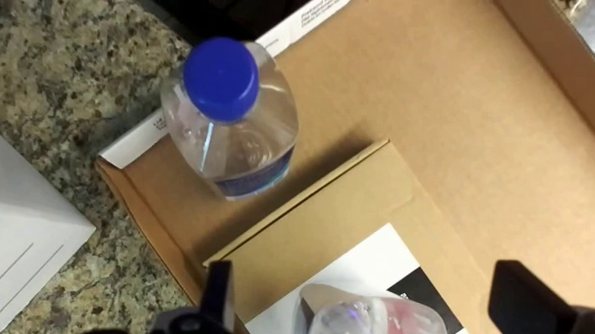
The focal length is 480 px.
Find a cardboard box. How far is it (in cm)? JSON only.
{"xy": [549, 189], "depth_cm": 36.9}
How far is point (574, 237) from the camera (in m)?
0.368
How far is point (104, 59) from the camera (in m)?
0.370
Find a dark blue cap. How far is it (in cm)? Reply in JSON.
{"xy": [219, 72], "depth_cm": 18.5}
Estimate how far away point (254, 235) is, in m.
0.340
